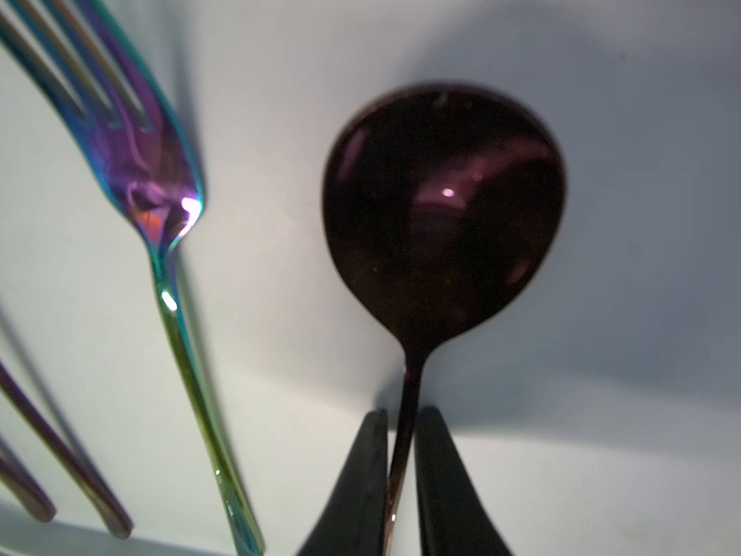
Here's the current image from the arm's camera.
### Which direction should a lid resting on the dark purple spoon at pixel (444, 213) be shifted in the image to cover the iridescent fork at pixel (149, 173) instead, right or left?
left

### In a copy of this image mirrored left-to-right, is the dark purple spoon at pixel (444, 213) to the right or left of the iridescent fork at pixel (149, 173)?
left

